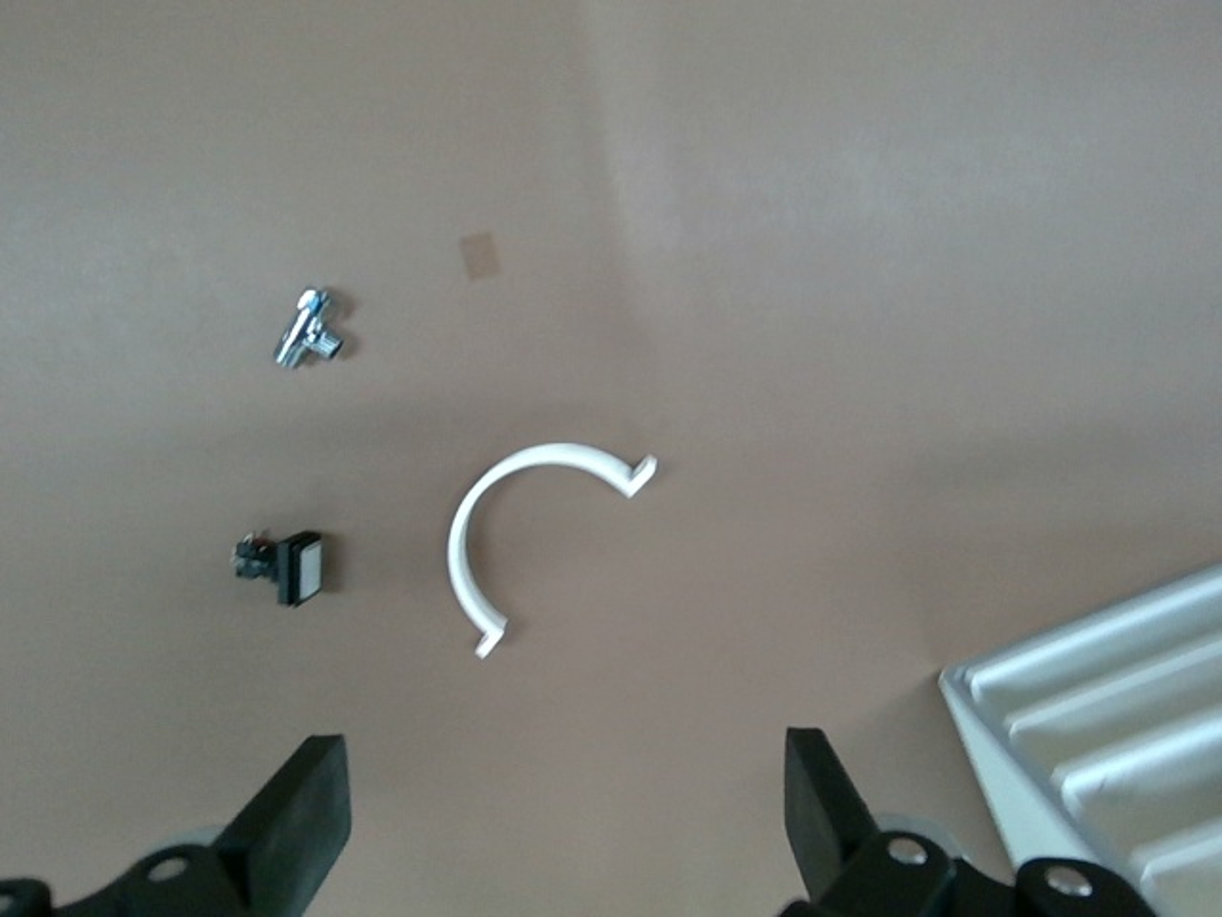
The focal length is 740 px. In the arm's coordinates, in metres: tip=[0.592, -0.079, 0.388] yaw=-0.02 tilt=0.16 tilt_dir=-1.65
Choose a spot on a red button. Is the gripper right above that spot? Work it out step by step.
Red button: pixel (289, 566)
Going straight down, the gripper lands at: (608, 419)
Error right in the picture ≈ -0.238 m
Error up in the picture ≈ -0.101 m
Picture right, in the arm's axes = (cos(yaw), sin(yaw)) = (cos(-0.02), sin(-0.02)) = (1.000, -0.020)
Picture up, in the arm's axes = (-sin(yaw), cos(yaw)) = (0.020, 1.000)
Move = error right × picture right + error up × picture up = -0.238 × (1.000, -0.020) + (-0.101) × (0.020, 1.000) = (-0.240, -0.096) m
Target = tip + move = (0.592, -0.079) + (-0.240, -0.096) = (0.352, -0.175) m
Length of the move = √((-0.240)² + (-0.096)²) = 0.258 m
Lined up (within 0.02 m)? 0.258 ≥ 0.02, so no
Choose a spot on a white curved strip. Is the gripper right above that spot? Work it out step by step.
White curved strip: pixel (459, 554)
Going straight down, the gripper lands at: (608, 419)
Error right in the picture ≈ -0.114 m
Error up in the picture ≈ -0.098 m
Picture right, in the arm's axes = (cos(yaw), sin(yaw)) = (cos(-0.02), sin(-0.02)) = (1.000, -0.020)
Picture up, in the arm's axes = (-sin(yaw), cos(yaw)) = (0.020, 1.000)
Move = error right × picture right + error up × picture up = -0.114 × (1.000, -0.020) + (-0.098) × (0.020, 1.000) = (-0.116, -0.096) m
Target = tip + move = (0.592, -0.079) + (-0.116, -0.096) = (0.476, -0.175) m
Length of the move = √((-0.116)² + (-0.096)²) = 0.151 m
Lined up (within 0.02 m)? 0.151 ≥ 0.02, so no
